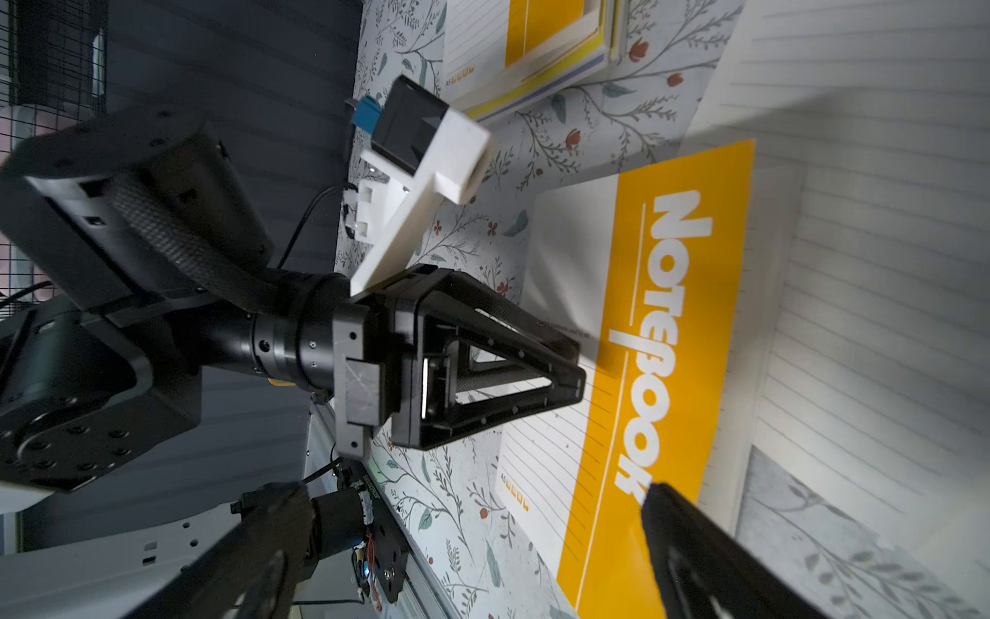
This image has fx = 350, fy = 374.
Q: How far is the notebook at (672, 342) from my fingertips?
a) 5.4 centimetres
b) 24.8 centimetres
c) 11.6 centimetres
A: c) 11.6 centimetres
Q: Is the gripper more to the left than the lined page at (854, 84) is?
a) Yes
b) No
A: a) Yes
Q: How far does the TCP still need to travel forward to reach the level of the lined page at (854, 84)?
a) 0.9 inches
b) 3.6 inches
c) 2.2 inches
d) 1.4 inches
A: b) 3.6 inches
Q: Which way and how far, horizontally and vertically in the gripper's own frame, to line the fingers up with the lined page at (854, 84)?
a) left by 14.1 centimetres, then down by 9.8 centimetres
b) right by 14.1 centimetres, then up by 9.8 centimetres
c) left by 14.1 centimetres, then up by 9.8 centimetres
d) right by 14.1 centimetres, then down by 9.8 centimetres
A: b) right by 14.1 centimetres, then up by 9.8 centimetres
